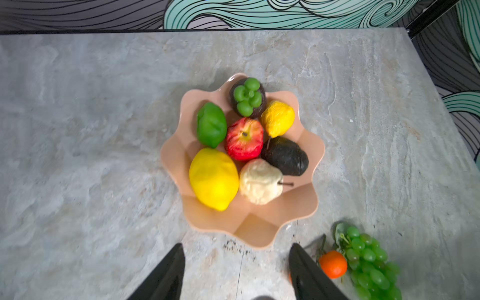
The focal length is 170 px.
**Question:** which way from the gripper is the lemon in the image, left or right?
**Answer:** left

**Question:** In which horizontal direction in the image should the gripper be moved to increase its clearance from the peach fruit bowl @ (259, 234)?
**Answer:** left

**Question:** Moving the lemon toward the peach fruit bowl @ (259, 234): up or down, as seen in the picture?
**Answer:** down

